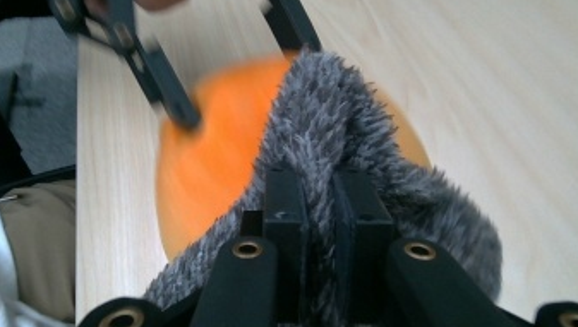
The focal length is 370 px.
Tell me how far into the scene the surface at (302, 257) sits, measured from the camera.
I'd estimate 7.1 cm.
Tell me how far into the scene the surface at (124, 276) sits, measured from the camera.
I'd estimate 21.0 cm.
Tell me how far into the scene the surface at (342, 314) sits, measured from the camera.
I'd estimate 7.6 cm.
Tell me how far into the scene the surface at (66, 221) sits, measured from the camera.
I'd estimate 31.2 cm.
